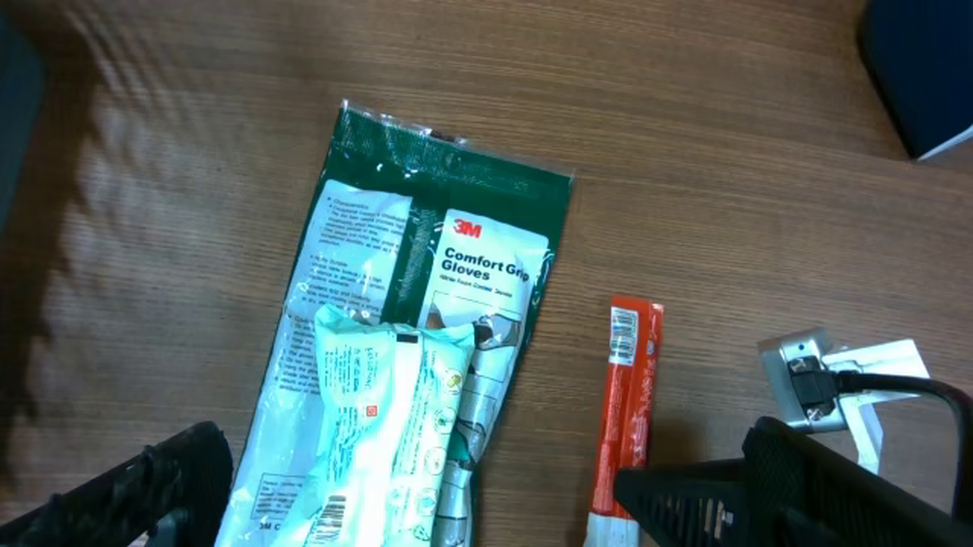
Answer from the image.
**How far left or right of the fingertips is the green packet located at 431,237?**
left: 0.031m

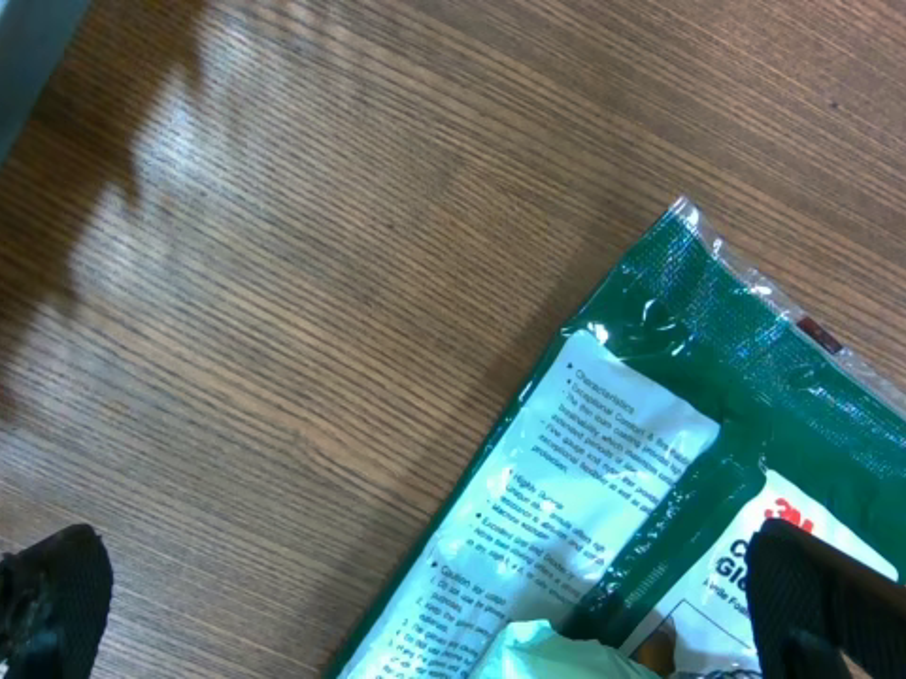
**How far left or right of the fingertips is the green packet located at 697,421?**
right: 0.079m

